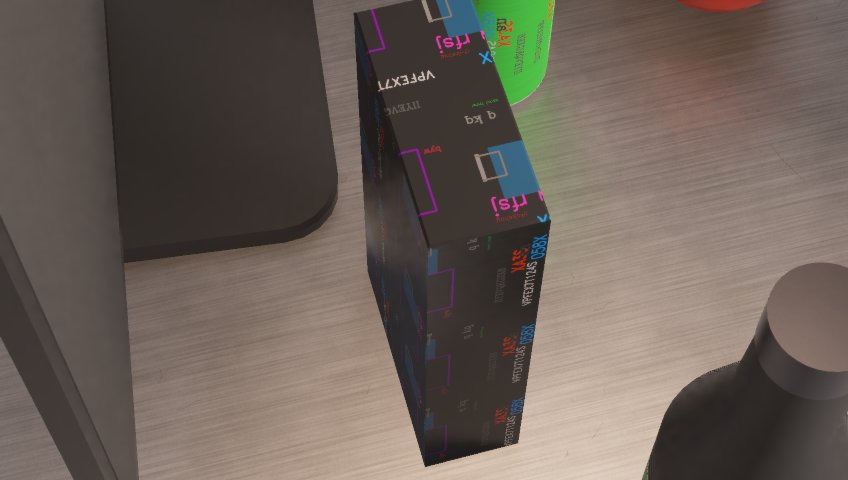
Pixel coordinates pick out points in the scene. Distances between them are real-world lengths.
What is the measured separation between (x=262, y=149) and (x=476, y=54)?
7.79 inches

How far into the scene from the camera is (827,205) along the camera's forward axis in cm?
68.3

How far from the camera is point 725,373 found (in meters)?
0.460

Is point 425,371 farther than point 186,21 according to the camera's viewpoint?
No

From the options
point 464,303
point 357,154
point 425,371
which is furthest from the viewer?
point 357,154

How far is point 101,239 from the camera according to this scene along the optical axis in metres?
0.508

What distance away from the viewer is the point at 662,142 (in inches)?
27.48

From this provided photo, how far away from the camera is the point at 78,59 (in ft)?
1.668

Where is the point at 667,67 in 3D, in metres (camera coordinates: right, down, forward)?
(0.107, -0.076, 0.717)

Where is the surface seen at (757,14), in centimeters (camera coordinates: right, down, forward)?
(15.0, -10.1, 73.1)

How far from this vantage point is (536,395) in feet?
2.101

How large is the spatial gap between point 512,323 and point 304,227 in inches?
6.24

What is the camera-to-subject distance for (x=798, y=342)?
39.7cm

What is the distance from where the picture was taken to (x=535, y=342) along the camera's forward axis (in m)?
0.652

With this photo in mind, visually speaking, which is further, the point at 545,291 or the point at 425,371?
the point at 545,291

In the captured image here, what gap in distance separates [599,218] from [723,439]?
0.786 feet
